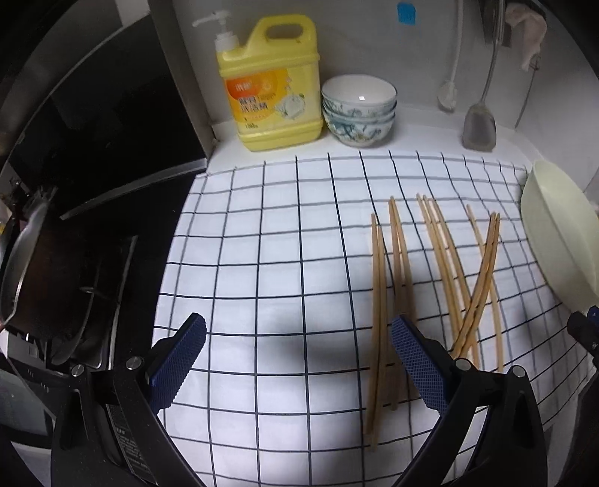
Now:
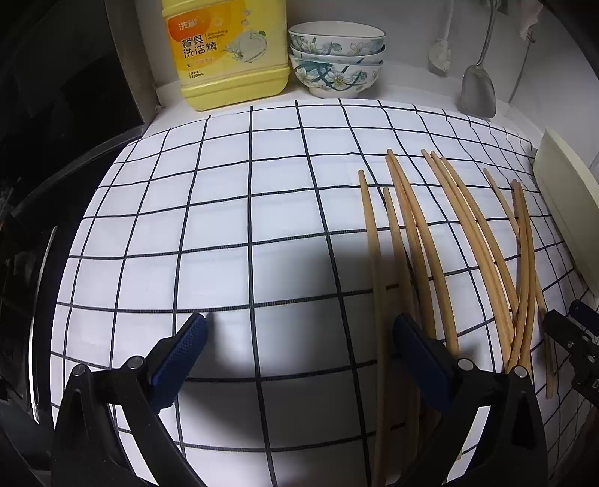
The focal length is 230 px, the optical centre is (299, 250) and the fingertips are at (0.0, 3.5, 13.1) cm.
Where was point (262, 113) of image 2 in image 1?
[304, 165]
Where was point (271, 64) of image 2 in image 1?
[308, 119]
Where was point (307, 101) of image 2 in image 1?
[336, 153]
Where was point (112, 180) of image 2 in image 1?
[194, 207]
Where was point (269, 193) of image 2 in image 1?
[310, 230]
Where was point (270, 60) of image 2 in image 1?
[308, 116]
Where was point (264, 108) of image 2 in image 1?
[306, 160]
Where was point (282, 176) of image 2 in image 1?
[319, 217]
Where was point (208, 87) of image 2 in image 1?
[261, 136]
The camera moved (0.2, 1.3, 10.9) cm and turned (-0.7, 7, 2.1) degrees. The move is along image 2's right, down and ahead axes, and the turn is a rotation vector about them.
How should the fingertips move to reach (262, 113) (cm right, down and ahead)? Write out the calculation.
In image 1: (304, 165)
Lens distortion: too large to triangulate
Depth ≈ 20.1 cm
Right of the camera ≈ -3.8 cm
Down from the camera ≈ -13.9 cm
Offset = (right, down, depth) - fingertips = (-3.8, -13.9, 20.1) - (0.0, 3.5, 13.1) = (-3.8, -17.4, 7.0) cm
Between the fingers? no
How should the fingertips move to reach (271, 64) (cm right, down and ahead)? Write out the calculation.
In image 1: (308, 119)
Lens distortion: too large to triangulate
Depth ≈ 20.5 cm
Right of the camera ≈ -3.3 cm
Down from the camera ≈ -21.9 cm
Offset = (right, down, depth) - fingertips = (-3.3, -21.9, 20.5) - (0.0, 3.5, 13.1) = (-3.3, -25.4, 7.4) cm
Between the fingers? no
